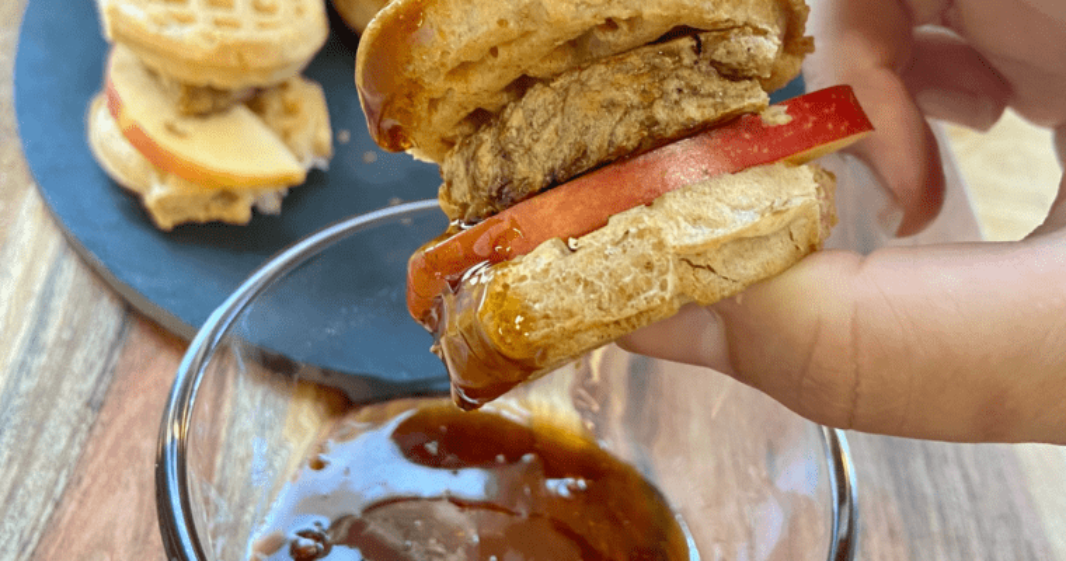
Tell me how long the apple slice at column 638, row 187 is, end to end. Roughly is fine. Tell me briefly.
It comes to about 6 centimeters.
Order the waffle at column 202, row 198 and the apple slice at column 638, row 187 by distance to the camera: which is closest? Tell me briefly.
The apple slice, it seems.
